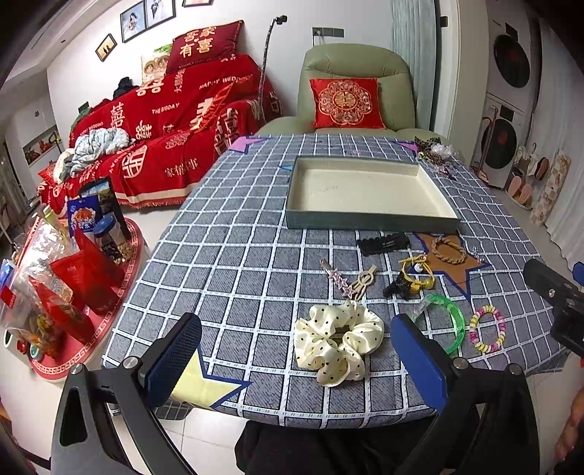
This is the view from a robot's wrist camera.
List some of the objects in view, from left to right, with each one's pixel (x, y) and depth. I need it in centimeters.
shallow rectangular tray: [324, 193]; 41.0 cm
polka dot scrunchie: [333, 343]; 18.6 cm
green armchair: [334, 60]; 108.4 cm
red cushion: [348, 102]; 105.9 cm
yellow hair tie: [416, 285]; 25.3 cm
brown braided hair tie: [439, 240]; 30.0 cm
green bracelet: [457, 316]; 21.5 cm

